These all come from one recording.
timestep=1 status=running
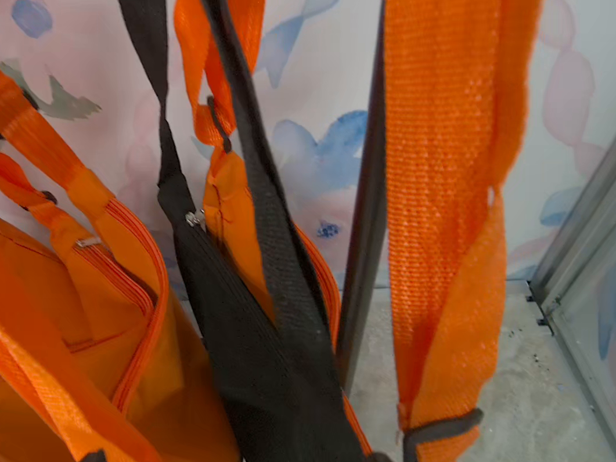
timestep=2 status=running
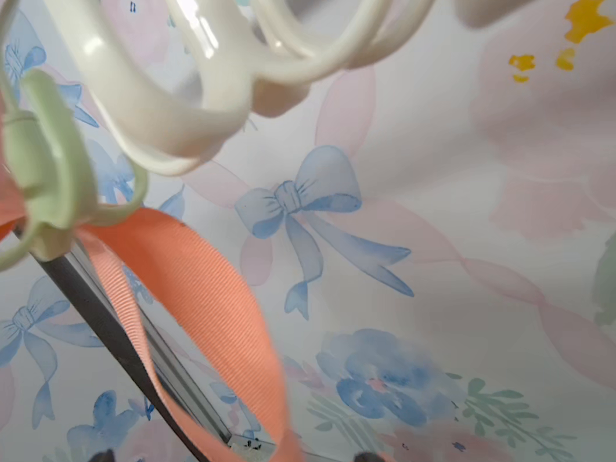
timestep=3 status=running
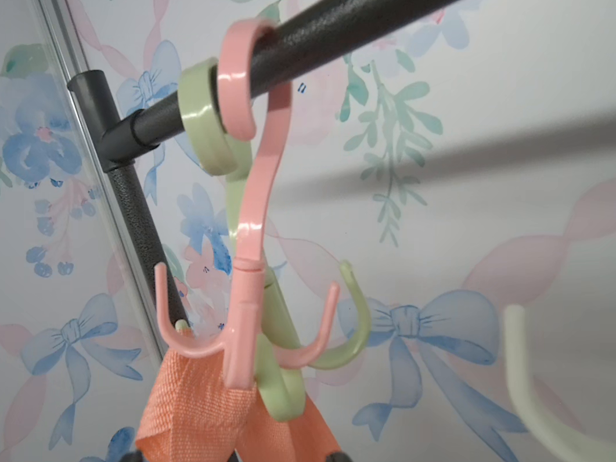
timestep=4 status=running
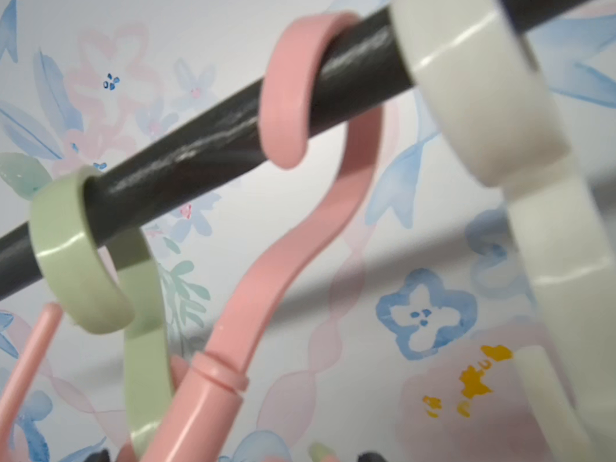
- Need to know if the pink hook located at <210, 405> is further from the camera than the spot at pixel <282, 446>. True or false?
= False
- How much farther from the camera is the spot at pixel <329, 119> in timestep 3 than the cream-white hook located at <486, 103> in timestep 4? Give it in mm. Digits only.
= 291
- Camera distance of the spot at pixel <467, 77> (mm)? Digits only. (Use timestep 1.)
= 84
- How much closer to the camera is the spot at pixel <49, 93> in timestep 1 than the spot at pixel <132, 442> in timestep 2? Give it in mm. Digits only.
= 290
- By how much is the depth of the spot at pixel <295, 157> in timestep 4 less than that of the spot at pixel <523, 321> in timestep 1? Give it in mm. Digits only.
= 391
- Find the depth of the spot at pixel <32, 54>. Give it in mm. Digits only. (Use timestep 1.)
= 293
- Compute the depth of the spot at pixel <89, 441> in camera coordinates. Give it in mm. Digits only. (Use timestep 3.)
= 512
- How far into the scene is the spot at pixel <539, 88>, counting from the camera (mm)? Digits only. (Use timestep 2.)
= 265
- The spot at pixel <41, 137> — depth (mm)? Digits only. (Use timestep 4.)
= 354
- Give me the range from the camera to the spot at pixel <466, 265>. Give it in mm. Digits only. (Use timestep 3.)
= 334
